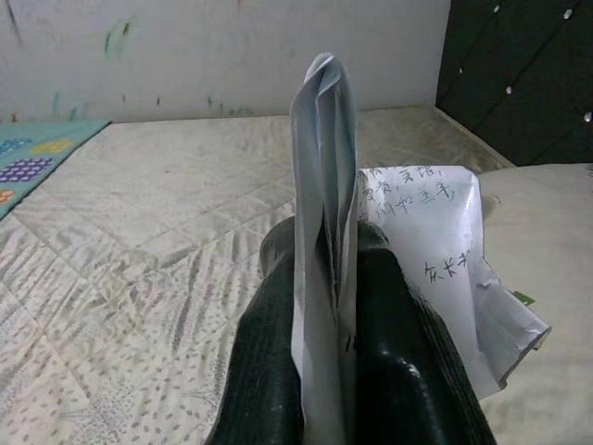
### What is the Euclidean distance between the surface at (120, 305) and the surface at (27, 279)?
They're about 21.2 cm apart.

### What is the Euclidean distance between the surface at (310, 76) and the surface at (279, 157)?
They're about 101.9 cm apart.

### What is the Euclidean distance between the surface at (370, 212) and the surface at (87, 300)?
They're about 64.1 cm apart.

